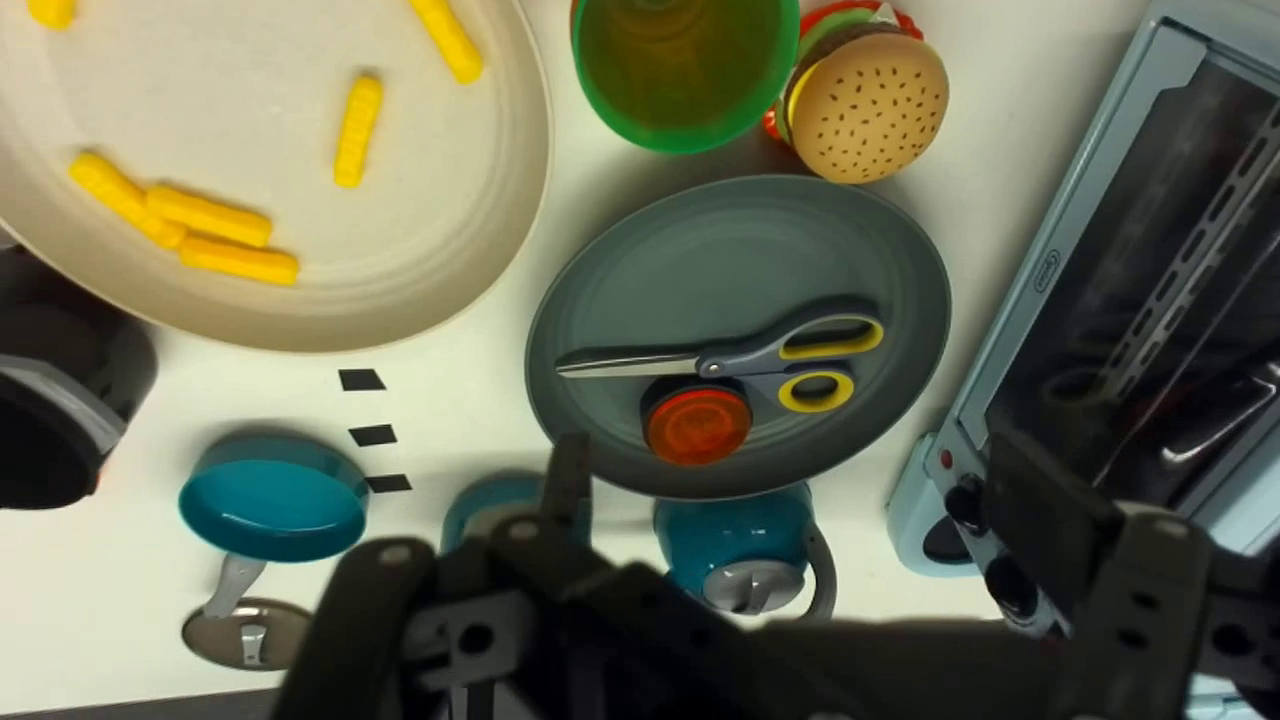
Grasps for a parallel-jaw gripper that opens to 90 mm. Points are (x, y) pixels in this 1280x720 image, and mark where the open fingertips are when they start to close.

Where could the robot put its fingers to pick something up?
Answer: [[318, 116], [396, 143]]

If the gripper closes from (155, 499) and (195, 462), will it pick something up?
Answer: No

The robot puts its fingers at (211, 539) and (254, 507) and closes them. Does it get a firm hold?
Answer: Yes

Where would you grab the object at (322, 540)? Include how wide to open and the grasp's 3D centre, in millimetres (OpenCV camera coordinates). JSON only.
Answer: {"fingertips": [[266, 480], [371, 526]], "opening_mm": 82, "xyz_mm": [-226, 101, 516]}

